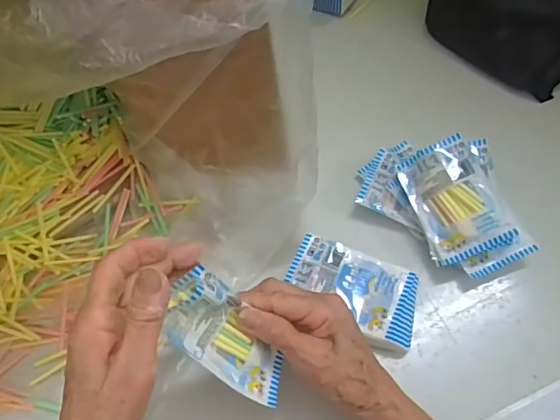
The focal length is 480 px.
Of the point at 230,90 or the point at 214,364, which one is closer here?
the point at 214,364

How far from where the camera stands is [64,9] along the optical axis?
27.7cm

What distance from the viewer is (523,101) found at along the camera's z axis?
0.521 metres

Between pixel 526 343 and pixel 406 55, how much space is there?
35.0 centimetres

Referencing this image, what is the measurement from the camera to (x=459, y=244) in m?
0.413

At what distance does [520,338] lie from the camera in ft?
1.307

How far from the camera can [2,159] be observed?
19.08 inches

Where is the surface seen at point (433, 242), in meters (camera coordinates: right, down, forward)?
(0.136, 0.029, 0.424)

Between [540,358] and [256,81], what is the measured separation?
12.46 inches

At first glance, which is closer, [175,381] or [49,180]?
[175,381]

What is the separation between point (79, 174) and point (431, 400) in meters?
0.395

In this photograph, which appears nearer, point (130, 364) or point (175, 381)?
point (130, 364)

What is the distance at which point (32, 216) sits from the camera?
47.4 centimetres

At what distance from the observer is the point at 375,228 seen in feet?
1.528

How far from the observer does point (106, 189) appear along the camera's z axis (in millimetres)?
485

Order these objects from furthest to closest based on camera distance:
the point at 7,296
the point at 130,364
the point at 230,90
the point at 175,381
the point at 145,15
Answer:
the point at 7,296 → the point at 175,381 → the point at 230,90 → the point at 145,15 → the point at 130,364

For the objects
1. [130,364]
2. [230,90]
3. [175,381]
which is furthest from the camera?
[175,381]

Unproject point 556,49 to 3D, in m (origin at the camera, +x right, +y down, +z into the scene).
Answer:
(0.282, -0.164, 0.488)

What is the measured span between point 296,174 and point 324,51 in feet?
0.870

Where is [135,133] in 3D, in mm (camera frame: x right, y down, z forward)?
(-129, -68, 428)

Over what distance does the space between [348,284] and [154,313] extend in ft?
0.662

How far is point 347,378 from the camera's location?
313 mm

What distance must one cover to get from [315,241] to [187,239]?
119 millimetres
